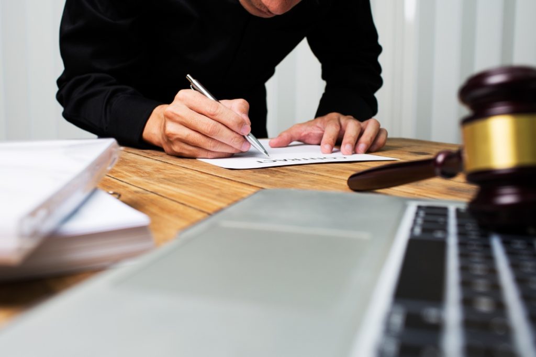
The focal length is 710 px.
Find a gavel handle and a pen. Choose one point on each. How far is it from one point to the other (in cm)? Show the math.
Gavel handle: pixel (408, 172), depth ≈ 60.3 cm
Pen: pixel (207, 94), depth ≈ 90.1 cm
Offset in the image plane ≈ 22.0 cm
Depth offset = 90.1 − 60.3 = 29.8 cm
Total distance = √(offset in the image plane² + depth offset²) = √(22.0² + 29.8²) = 37.0 cm
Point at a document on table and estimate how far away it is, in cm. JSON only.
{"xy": [289, 156], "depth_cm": 86.5}
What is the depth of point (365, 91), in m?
1.26
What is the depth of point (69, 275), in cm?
49.9
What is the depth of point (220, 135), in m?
0.84
